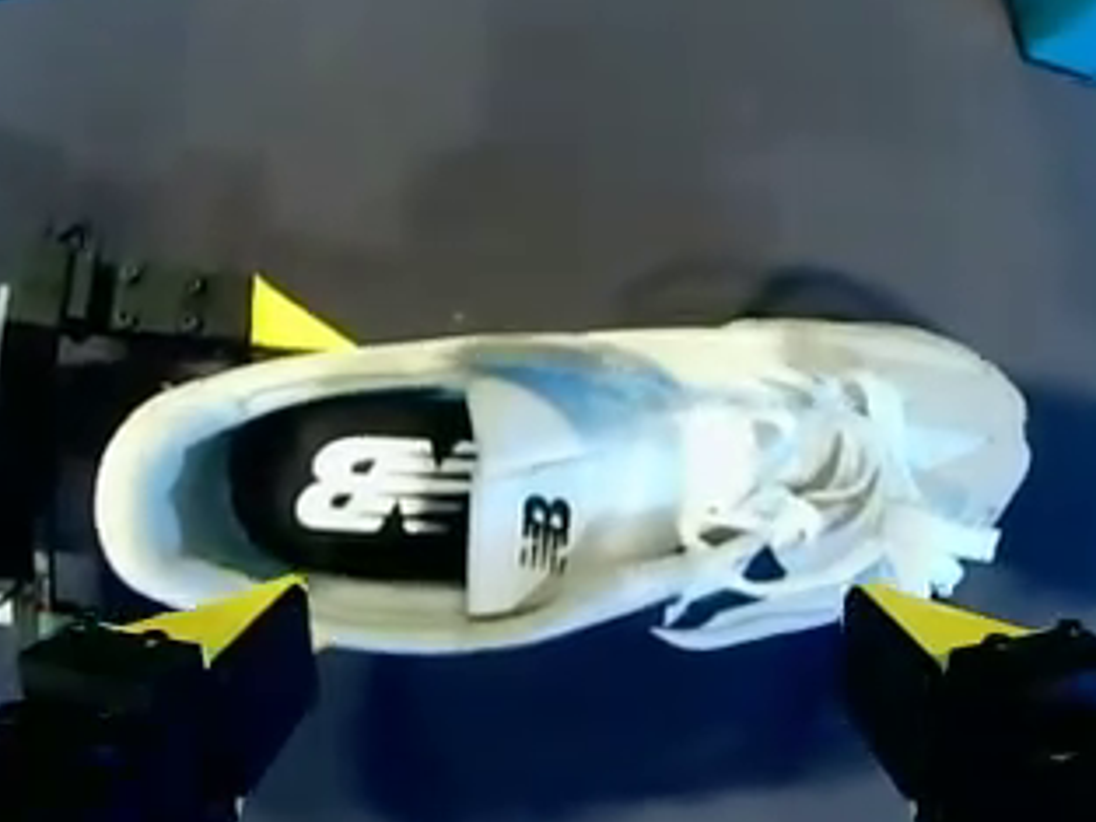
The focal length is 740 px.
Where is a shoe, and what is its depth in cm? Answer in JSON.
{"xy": [817, 442], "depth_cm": 18.1}
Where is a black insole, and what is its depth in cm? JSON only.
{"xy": [348, 487], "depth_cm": 20.1}
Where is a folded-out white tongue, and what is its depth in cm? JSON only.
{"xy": [569, 498], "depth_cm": 15.2}
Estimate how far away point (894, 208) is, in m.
0.294
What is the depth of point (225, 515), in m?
0.185
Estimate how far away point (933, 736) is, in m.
0.074
